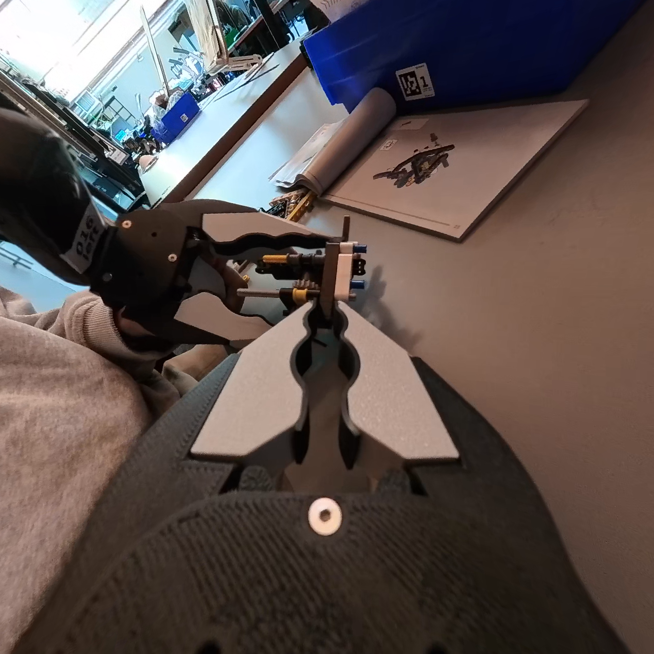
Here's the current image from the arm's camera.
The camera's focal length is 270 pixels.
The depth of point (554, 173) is 17 cm.
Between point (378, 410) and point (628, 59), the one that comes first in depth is point (378, 410).
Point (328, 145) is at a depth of 30 cm.
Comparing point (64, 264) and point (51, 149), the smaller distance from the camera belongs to point (51, 149).
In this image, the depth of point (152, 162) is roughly 149 cm.
